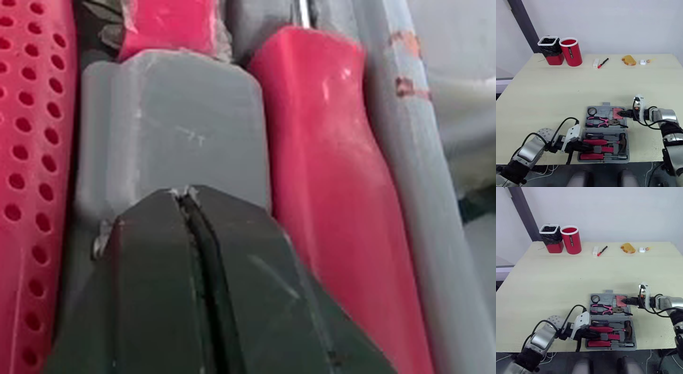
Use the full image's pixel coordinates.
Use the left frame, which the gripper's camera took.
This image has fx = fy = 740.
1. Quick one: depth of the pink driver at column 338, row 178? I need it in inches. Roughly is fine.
5 inches.
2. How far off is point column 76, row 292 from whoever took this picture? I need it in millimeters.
101 millimeters.
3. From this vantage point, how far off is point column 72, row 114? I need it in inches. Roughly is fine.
4 inches.
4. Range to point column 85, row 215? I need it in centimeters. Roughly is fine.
10 centimeters.
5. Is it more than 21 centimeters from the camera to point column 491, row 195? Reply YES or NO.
YES.
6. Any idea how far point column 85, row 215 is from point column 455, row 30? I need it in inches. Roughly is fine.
9 inches.
